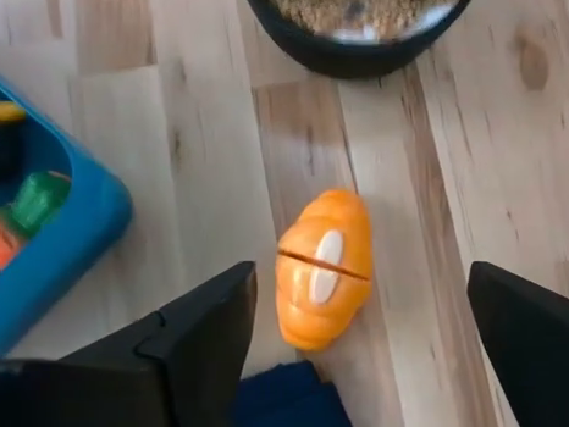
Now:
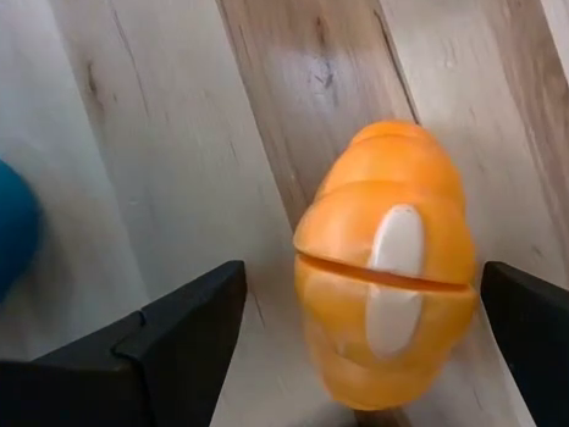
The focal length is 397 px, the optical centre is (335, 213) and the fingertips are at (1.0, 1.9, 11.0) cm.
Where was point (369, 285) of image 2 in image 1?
[313, 267]
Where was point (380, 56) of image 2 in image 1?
[341, 153]
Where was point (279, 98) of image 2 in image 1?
[281, 166]
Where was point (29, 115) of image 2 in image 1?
[138, 155]
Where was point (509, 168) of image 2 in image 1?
[405, 224]
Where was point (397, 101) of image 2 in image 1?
[347, 178]
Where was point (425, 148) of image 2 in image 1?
[353, 205]
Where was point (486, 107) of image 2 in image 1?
[396, 189]
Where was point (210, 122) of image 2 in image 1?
[240, 173]
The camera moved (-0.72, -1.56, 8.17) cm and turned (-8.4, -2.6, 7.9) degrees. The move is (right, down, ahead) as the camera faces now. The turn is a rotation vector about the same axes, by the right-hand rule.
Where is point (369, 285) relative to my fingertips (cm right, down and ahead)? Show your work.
Match in image 1: (313, 267)
Lens distortion: small
With the camera's turn undone = (313, 267) rotated by (8.4, 2.6, -7.9) degrees = (335, 210)
Shift in y = 210 - 285 = -75 px
Pixels from centre = 210 - 213 = -3 px
Depth = (focal length * move down - pixels from centre * move ahead) / shift = (397 * (-1.56) - (-3) * 8.17) / (-75) = (-619.32 - (-24.51)) / (-75) = -594.81 / (-75) = 7.9 cm
Right of the camera = (x - centre x) * depth / focal length = (369 - 335) * 7.9 / 397 = 0.7 cm
Down from the camera = (y - centre y) * depth / focal length = (285 - 213) * 7.9 / 397 = 1.4 cm
From the fingertips = (right, down, depth) - fingertips = (0.7, 1.4, 7.9) - (1.0, 1.9, 11.0) = (-0.3, -0.5, -3.1) cm
Between the fingers? maybe
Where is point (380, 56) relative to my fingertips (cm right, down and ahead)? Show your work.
Match in image 1: (341, 153)
Lens distortion: small
With the camera's turn undone = (341, 153) rotated by (8.4, 2.6, -7.9) degrees = (347, 90)
Shift in y = 90 - 56 = 34 px
Pixels from centre = 90 - 213 = -123 px
Depth = (focal length * move down - pixels from centre * move ahead) / shift = (397 * (-1.56) - (-123) * 8.17) / 34 = (-619.32 - (-1004.91)) / 34 = 385.59 / 34 = 11.3 cm
Right of the camera = (x - centre x) * depth / focal length = (380 - 335) * 11.3 / 397 = 1.3 cm
Down from the camera = (y - centre y) * depth / focal length = (56 - 213) * 11.3 / 397 = -4.5 cm
From the fingertips = (right, down, depth) - fingertips = (1.3, -4.5, 11.3) - (1.0, 1.9, 11.0) = (0.3, -6.4, 0.3) cm
Between the fingers? no
